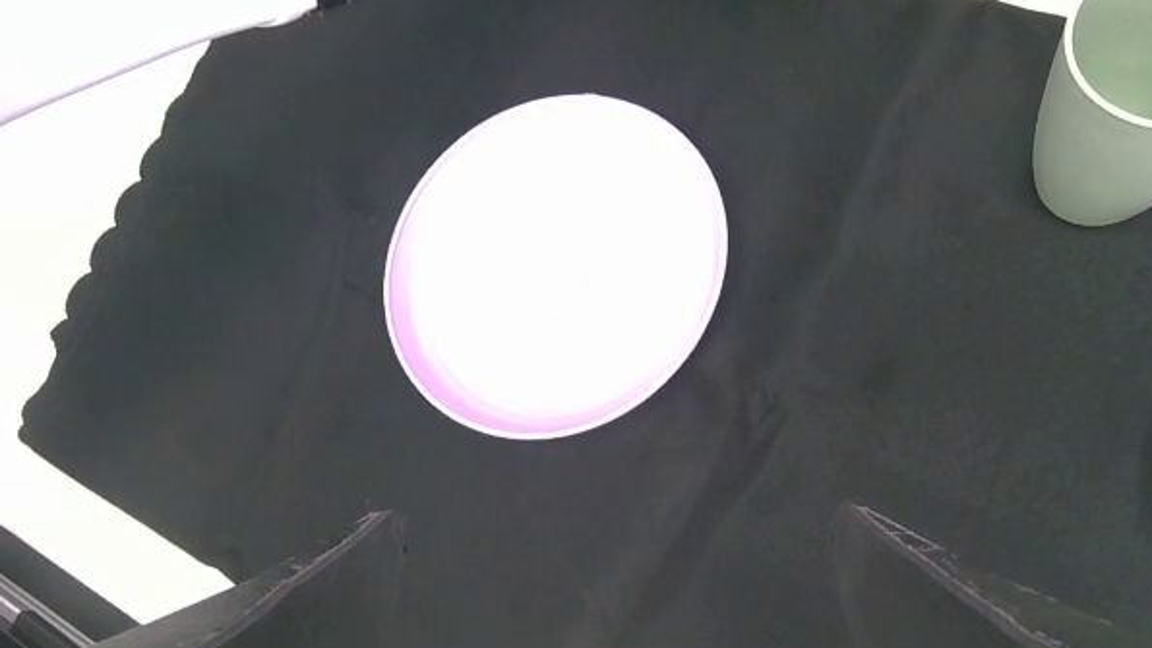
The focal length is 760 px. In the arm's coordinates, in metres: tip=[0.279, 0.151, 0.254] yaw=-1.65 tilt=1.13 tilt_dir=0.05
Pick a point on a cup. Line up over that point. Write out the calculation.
Cup: pixel (1143, 89)
Spot straight below the gripper: (748, 580)
Error right in the picture ≈ 0.191 m
Error up in the picture ≈ 0.215 m
Picture right, in the arm's axes = (cos(yaw), sin(yaw)) = (cos(-1.65), sin(-1.65)) = (-0.079, -0.997)
Picture up, in the arm's axes = (-sin(yaw), cos(yaw)) = (0.997, -0.079)
Move = error right × picture right + error up × picture up = 0.191 × (-0.079, -0.997) + 0.215 × (0.997, -0.079) = (0.199, -0.207) m
New position = tip + move = (0.279, 0.151) + (0.199, -0.207) = (0.478, -0.056) m
Length of the move = √(0.199² + (-0.207)²) = 0.287 m
Lined up already (within 0.02 m)? 0.287 ≥ 0.02, so no
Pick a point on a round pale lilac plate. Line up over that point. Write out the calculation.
Round pale lilac plate: pixel (556, 256)
Spot straight below the gripper: (748, 580)
Error right in the picture ≈ -0.101 m
Error up in the picture ≈ 0.184 m
Picture right, in the arm's axes = (cos(yaw), sin(yaw)) = (cos(-1.65), sin(-1.65)) = (-0.079, -0.997)
Picture up, in the arm's axes = (-sin(yaw), cos(yaw)) = (0.997, -0.079)
Move = error right × picture right + error up × picture up = -0.101 × (-0.079, -0.997) + 0.184 × (0.997, -0.079) = (0.191, 0.086) m
New position = tip + move = (0.279, 0.151) + (0.191, 0.086) = (0.470, 0.237) m
Length of the move = √(0.191² + 0.086²) = 0.209 m
Lined up already (within 0.02 m)? 0.209 ≥ 0.02, so no
